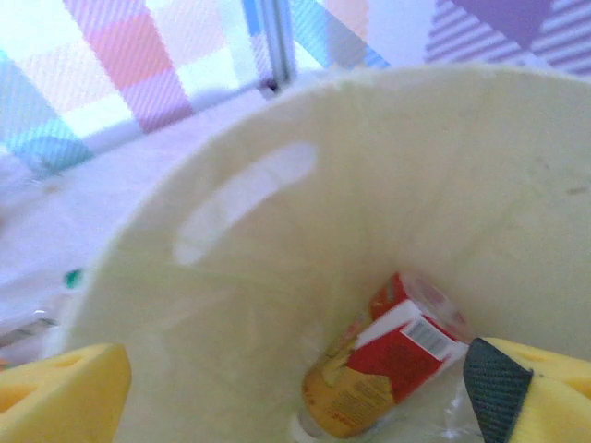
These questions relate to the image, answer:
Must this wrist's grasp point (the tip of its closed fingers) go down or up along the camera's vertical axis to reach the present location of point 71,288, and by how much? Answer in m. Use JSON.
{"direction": "down", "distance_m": 0.039}

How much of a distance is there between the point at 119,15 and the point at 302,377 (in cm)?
47.9

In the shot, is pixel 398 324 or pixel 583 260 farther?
pixel 398 324

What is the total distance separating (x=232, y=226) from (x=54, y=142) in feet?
1.600

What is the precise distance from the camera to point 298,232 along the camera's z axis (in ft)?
0.735

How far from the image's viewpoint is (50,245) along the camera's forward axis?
496 mm

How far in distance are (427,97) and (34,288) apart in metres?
0.486

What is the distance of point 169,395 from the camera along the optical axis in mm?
170

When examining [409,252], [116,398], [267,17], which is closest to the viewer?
[116,398]

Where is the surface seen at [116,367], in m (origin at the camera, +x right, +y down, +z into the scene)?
(-0.042, 0.035, 0.087)

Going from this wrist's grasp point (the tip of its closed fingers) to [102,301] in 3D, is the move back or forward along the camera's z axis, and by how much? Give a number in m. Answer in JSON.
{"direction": "forward", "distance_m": 0.041}

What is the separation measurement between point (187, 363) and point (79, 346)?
72mm

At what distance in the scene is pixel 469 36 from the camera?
26.5cm

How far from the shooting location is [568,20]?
20.2 centimetres

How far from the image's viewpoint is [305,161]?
186 mm

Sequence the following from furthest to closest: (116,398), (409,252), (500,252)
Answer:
(409,252) → (500,252) → (116,398)

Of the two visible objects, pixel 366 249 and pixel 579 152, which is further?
pixel 366 249

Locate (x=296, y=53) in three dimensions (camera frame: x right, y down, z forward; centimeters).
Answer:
(0.9, -26.6, 56.9)

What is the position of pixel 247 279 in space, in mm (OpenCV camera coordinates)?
(-27, 34, 220)

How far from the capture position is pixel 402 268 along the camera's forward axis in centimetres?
24.4

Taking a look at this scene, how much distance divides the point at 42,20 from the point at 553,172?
0.533m

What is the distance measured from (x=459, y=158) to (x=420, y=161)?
18 millimetres

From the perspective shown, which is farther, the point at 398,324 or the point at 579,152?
the point at 398,324

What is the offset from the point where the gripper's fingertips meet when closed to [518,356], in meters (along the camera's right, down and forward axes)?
(0.047, -0.006, -0.016)

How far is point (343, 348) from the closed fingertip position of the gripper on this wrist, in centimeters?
20.1

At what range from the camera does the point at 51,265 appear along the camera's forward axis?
0.479 metres

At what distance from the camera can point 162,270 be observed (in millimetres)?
161
